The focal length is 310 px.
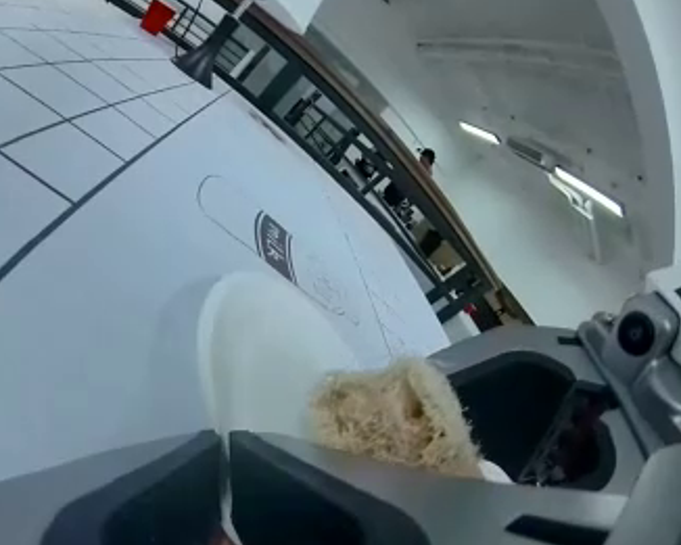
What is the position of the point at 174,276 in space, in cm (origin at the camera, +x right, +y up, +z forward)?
(-7.7, -0.2, 13.5)

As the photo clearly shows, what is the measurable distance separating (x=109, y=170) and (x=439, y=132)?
679.6cm

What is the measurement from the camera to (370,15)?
4.651 meters

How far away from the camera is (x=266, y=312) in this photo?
17.0 cm

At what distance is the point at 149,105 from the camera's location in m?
0.241

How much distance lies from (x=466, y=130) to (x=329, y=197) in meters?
6.389

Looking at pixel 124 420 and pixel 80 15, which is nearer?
pixel 124 420

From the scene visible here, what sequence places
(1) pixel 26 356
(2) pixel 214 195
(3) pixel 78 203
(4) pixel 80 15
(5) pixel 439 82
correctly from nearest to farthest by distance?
(1) pixel 26 356 < (3) pixel 78 203 < (2) pixel 214 195 < (4) pixel 80 15 < (5) pixel 439 82

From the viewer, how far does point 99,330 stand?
3.35 inches

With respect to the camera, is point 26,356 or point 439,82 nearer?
point 26,356

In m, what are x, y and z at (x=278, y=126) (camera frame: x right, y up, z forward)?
(-0.162, 0.438, 0.890)

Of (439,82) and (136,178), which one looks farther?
(439,82)

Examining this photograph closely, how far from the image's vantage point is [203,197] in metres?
0.210

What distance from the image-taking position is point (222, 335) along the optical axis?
13.9 cm

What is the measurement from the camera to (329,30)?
4746 mm

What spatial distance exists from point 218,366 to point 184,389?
0.026 m

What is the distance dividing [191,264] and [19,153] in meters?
0.104

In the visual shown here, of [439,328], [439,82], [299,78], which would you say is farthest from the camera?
[439,82]

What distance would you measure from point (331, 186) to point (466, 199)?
6192 mm

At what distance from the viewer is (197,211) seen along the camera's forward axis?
7.51 inches

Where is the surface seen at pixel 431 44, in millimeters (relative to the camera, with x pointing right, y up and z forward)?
(1759, 3740, 4925)

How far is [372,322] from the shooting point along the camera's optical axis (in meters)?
0.342

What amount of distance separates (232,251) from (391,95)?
6.377m
